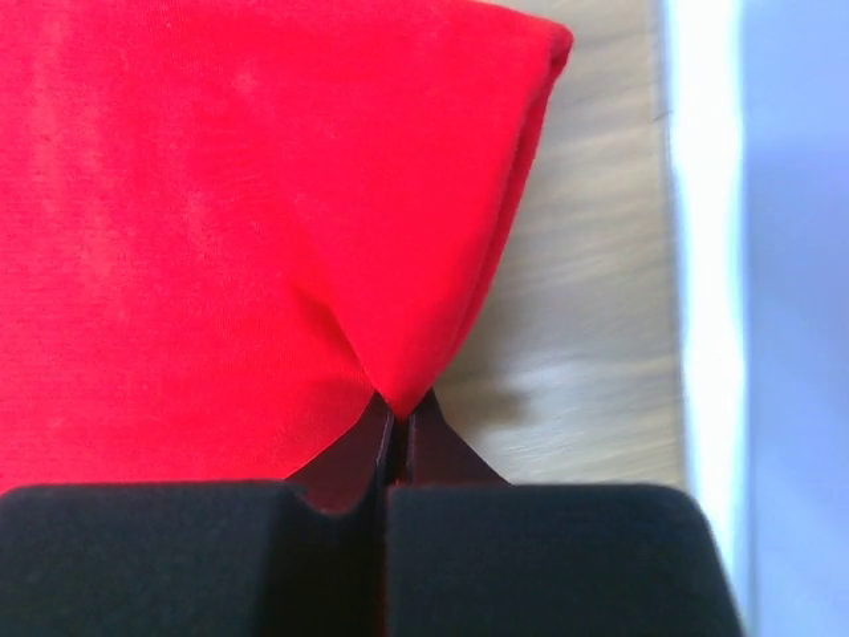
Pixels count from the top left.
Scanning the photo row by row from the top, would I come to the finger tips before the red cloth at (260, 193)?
no
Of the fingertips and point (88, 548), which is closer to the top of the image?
the fingertips
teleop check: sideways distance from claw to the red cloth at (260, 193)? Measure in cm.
left by 4
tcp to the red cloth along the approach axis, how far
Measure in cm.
3
